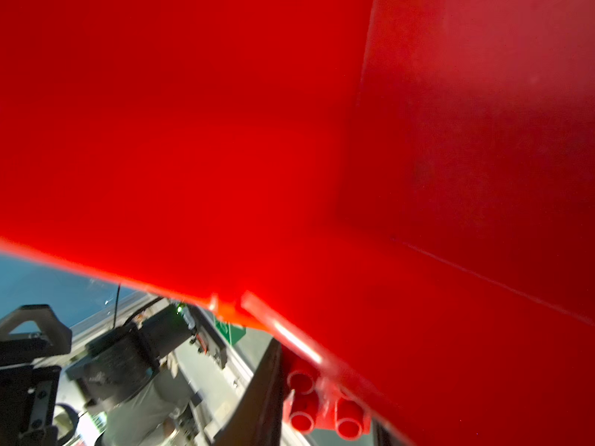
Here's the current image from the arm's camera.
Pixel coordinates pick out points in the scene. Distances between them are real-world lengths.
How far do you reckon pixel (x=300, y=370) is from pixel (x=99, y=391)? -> 0.381 m
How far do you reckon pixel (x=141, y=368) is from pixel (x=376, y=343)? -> 0.405 m
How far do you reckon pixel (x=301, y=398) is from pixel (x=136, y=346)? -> 0.380 m
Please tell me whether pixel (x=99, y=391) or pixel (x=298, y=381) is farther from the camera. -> Pixel (x=99, y=391)
